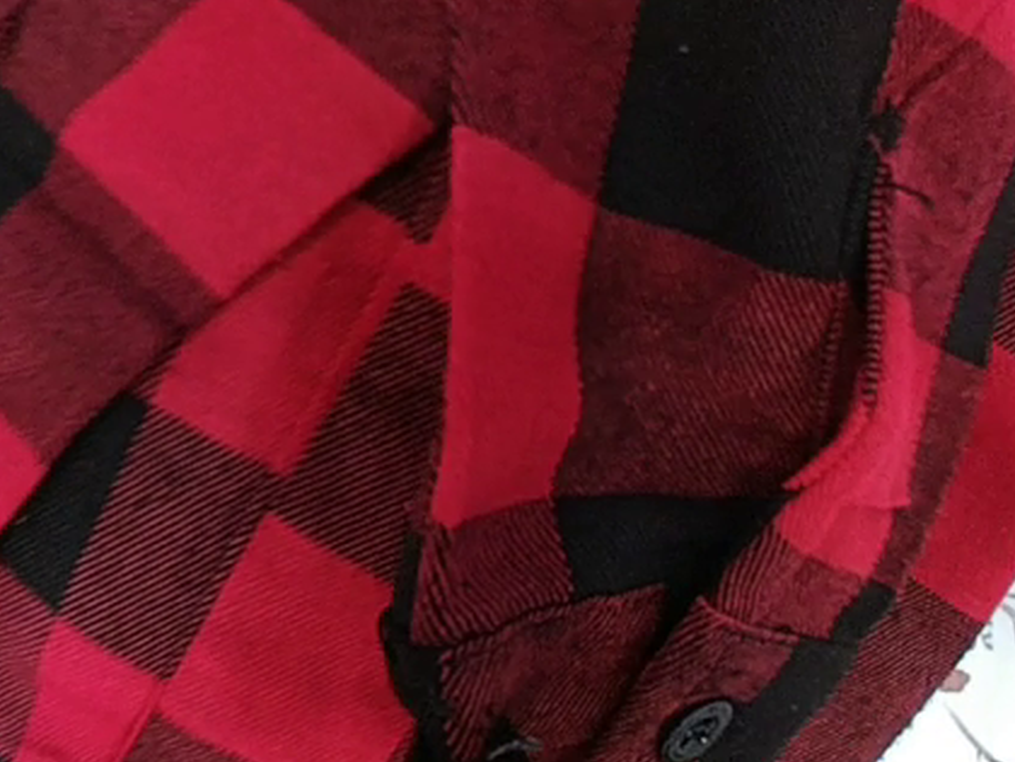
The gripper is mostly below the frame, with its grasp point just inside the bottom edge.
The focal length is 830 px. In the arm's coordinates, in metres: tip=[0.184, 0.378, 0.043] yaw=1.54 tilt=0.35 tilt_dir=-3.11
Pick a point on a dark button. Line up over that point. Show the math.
Dark button: at (694, 731)
Where the gripper would land: (470, 665)
Offset right in the image ≈ 0.031 m
Offset up in the image ≈ -0.003 m
Image right, in the arm's axes = (cos(yaw), sin(yaw)) = (cos(1.54), sin(1.54)) = (0.031, 1.000)
Image up, in the arm's axes = (-sin(yaw), cos(yaw)) = (-1.000, 0.031)
Move = offset right × image right + offset up × image up = 0.031 × (0.031, 1.000) + (-0.003) × (-1.000, 0.031) = (0.004, 0.031) m
Goal = tip + move = (0.184, 0.378) + (0.004, 0.031) = (0.188, 0.409) m
Length of the move = √(0.004² + 0.031²) = 0.031 m
Lined up before moving (within 0.02 m)? 0.031 ≥ 0.02, so no
